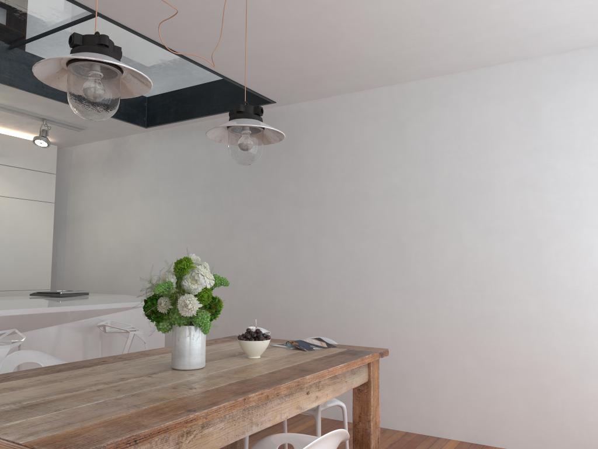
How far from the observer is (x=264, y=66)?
354 cm

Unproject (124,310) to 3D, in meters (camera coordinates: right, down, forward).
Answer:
(-1.31, 0.65, 3.89)

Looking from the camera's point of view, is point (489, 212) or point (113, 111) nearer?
point (113, 111)

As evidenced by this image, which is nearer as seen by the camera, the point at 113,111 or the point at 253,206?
the point at 113,111

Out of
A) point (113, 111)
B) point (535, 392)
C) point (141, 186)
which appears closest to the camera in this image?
point (113, 111)

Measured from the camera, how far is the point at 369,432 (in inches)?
95.8

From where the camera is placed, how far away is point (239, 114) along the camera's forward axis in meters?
2.37

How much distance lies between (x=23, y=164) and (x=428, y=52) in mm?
4133

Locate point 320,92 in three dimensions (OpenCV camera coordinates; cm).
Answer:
(17, -103, 406)

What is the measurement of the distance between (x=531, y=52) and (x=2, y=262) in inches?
193

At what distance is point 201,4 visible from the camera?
2723mm

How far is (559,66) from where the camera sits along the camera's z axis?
3.30 m

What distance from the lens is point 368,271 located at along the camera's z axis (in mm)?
3864

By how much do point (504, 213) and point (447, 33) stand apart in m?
1.20

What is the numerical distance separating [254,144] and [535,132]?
2.00 meters

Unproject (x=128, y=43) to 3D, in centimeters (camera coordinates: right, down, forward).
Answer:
(-128, -136, 389)

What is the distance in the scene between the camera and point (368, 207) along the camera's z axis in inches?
154

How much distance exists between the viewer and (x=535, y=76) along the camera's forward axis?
133 inches

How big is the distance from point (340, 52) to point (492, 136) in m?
1.16

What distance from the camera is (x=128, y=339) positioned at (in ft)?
11.2

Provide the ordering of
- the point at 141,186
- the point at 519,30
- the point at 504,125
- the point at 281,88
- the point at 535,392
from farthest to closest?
the point at 141,186 > the point at 281,88 > the point at 504,125 > the point at 535,392 > the point at 519,30

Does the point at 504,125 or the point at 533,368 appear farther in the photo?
the point at 504,125

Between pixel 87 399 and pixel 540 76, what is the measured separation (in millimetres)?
3204
